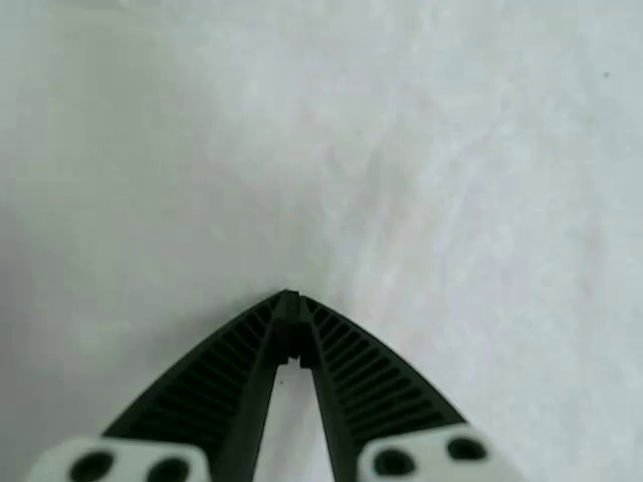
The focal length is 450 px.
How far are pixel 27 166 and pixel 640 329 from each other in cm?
19.6

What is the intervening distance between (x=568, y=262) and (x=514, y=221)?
2.2 cm

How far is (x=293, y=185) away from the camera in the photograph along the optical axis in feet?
0.445

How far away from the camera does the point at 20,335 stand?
0.134 meters

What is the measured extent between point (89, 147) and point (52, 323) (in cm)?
5.5

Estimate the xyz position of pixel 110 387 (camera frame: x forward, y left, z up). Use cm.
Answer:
(13.8, 6.4, -4.4)

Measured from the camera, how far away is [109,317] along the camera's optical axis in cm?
13.8

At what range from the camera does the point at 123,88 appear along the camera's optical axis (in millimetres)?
133

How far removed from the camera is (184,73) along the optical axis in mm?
133

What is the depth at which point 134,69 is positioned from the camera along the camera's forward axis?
0.133m

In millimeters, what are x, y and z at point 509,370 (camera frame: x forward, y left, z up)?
(148, -61, -42)

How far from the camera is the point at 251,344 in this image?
11.1 cm

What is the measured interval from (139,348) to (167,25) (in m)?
0.096

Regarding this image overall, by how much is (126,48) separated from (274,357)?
0.098 metres

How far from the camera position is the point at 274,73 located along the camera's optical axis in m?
0.133

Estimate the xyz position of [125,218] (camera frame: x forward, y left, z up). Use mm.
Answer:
(136, 58, 7)

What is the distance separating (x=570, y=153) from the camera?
5.83 inches

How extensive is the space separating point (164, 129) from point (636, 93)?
0.150 meters
